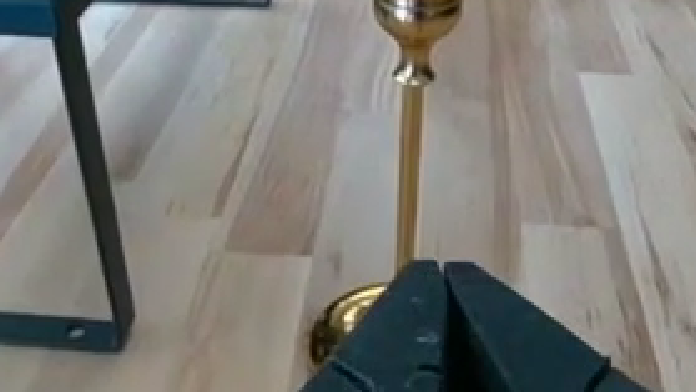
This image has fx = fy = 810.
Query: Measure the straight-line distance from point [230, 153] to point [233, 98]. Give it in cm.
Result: about 5.4 centimeters
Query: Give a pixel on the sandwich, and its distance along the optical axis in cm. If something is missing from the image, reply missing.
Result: missing
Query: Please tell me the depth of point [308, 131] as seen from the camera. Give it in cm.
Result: about 41.9 centimeters
